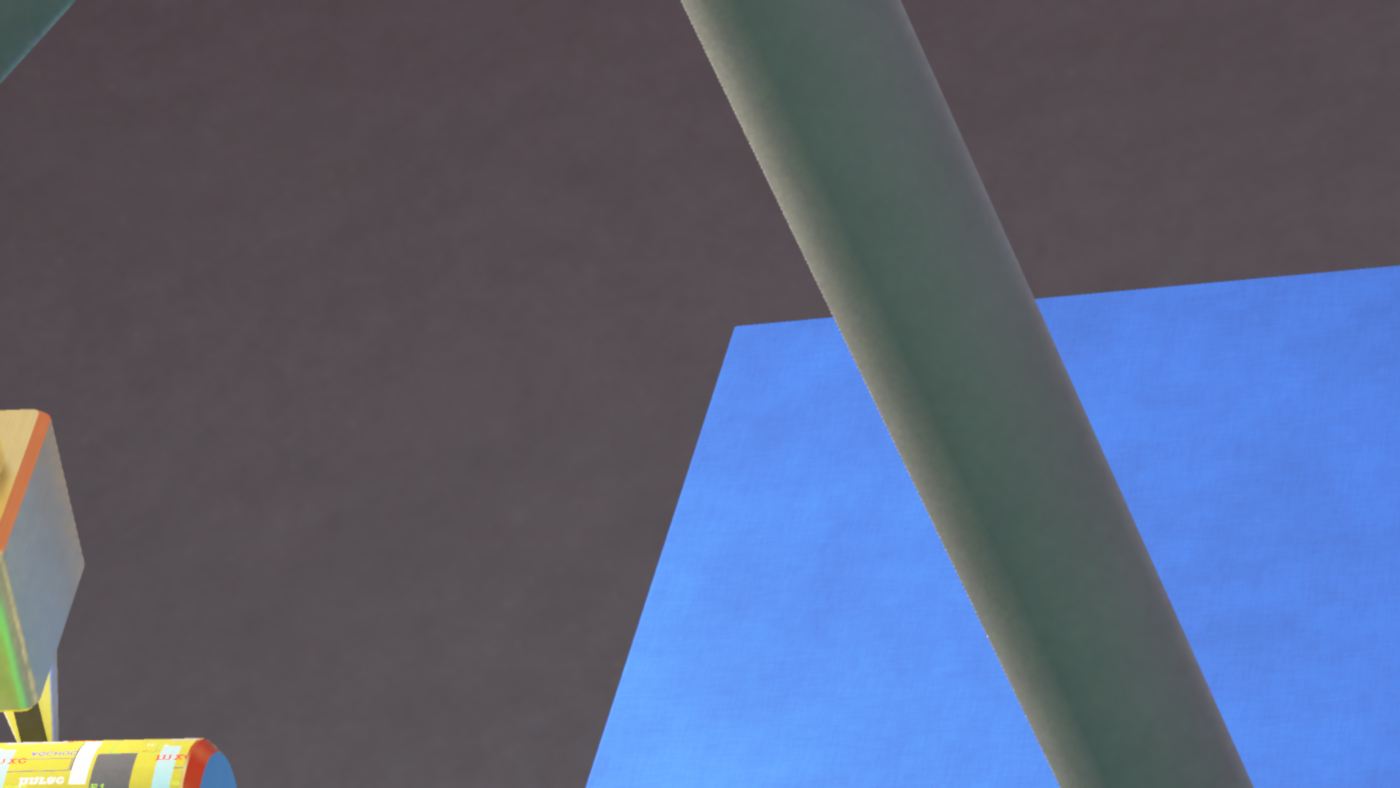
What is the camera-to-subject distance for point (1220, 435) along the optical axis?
6.268 feet

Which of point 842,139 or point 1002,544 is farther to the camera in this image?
point 1002,544

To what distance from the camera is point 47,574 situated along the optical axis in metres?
1.360

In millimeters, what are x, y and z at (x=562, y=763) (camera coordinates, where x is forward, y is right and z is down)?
(3164, -91, 245)

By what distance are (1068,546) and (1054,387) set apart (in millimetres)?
48

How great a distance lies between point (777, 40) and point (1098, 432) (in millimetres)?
737

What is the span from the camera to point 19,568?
1.333 metres

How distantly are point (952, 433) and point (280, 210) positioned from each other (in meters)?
2.531

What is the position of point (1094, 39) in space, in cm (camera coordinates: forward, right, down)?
(365.4, 30.2, -27.2)

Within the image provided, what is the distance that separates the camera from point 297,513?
3466mm

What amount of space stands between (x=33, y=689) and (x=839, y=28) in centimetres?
31.1

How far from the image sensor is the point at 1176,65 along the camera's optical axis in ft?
11.797

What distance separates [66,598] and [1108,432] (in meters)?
0.655

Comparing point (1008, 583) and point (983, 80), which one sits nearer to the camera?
point (1008, 583)

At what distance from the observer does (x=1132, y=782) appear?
1372mm

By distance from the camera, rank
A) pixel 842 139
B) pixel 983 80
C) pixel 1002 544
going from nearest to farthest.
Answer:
pixel 842 139 < pixel 1002 544 < pixel 983 80

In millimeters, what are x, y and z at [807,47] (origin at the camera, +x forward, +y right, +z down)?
(1220, 27, -89)

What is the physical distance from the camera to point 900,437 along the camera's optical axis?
130.9 cm

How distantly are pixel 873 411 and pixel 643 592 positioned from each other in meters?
1.305

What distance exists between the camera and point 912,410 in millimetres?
1294

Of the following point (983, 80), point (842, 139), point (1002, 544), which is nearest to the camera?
point (842, 139)

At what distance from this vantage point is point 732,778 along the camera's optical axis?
1832mm
